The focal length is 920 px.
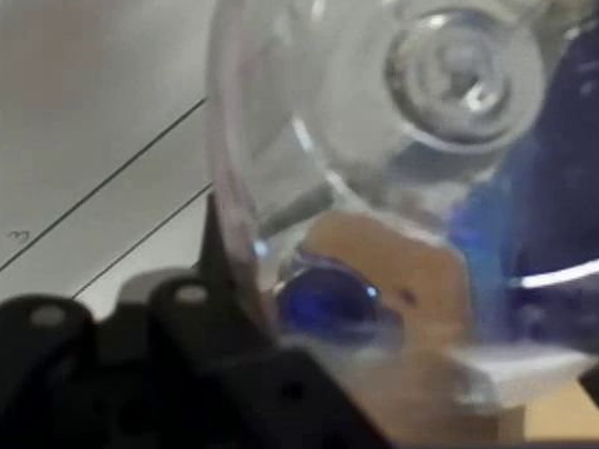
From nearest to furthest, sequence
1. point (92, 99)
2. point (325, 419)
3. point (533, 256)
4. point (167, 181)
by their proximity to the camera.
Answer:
point (325, 419), point (533, 256), point (92, 99), point (167, 181)

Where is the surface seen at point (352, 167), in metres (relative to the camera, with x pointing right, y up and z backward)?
(0.007, 0.008, -0.123)

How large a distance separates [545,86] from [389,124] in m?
0.021

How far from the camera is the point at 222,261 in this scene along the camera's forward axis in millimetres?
140

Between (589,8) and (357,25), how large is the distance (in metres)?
0.031

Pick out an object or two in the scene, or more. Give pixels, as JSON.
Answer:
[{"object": "clear bottle", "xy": [459, 74]}]

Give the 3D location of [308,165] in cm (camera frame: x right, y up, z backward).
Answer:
(0.1, 0.8, -12.4)

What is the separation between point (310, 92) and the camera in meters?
0.125

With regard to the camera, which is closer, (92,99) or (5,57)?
(5,57)

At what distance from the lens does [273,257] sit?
12.4 centimetres

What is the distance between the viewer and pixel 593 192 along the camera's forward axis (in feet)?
0.398

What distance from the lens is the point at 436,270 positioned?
0.123m

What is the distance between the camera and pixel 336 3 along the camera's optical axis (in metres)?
0.126

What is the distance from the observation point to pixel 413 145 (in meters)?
0.123

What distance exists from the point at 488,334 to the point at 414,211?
0.062 feet

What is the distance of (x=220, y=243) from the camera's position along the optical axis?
14.6 cm

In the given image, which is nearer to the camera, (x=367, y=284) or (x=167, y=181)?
(x=367, y=284)

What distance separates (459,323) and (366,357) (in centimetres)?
1.3
